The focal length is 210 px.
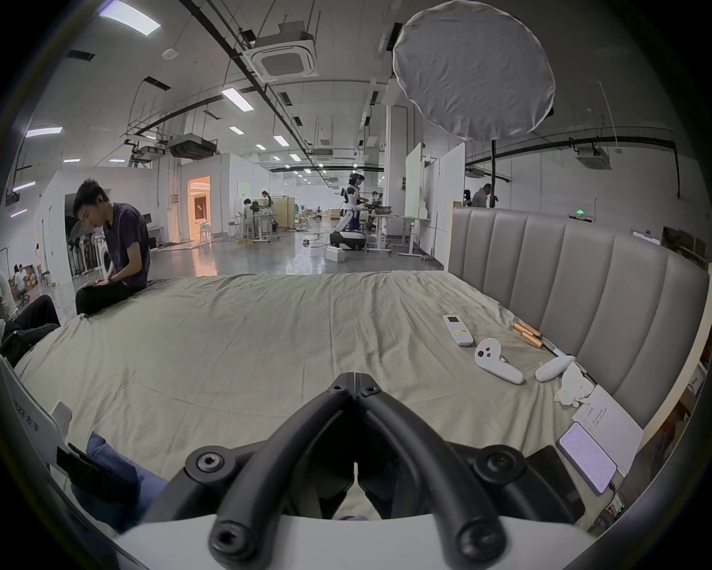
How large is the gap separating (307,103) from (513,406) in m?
7.751

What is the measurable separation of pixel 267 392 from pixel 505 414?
0.420 metres

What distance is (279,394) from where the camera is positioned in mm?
320

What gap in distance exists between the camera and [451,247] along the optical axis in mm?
977

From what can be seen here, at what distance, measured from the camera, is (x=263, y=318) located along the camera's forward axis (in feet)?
1.852

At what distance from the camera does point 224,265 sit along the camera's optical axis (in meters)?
3.208

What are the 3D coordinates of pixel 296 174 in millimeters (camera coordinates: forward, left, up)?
(6359, 2029, 3785)

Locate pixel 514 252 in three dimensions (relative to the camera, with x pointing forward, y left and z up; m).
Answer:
(0.568, -0.526, 0.111)

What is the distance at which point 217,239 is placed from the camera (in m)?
5.709

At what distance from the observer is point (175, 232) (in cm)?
528.6

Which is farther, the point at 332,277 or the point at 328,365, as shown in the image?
the point at 332,277

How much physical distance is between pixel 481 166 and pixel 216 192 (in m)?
10.557

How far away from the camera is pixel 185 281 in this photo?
0.845m

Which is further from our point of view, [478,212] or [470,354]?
[478,212]

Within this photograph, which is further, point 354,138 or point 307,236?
point 354,138

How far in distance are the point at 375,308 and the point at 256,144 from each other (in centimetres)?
824.6

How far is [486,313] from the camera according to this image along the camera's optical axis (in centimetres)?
59.9

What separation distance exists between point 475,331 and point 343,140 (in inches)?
313.07

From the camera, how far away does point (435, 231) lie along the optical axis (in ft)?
10.675

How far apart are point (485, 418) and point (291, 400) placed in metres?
0.328

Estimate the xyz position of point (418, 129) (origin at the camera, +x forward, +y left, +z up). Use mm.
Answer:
(4836, -1781, 4507)

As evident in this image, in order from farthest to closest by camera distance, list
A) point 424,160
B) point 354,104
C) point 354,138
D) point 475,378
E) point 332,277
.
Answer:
point 354,138
point 354,104
point 424,160
point 332,277
point 475,378

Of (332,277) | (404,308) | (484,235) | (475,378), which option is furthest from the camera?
(332,277)
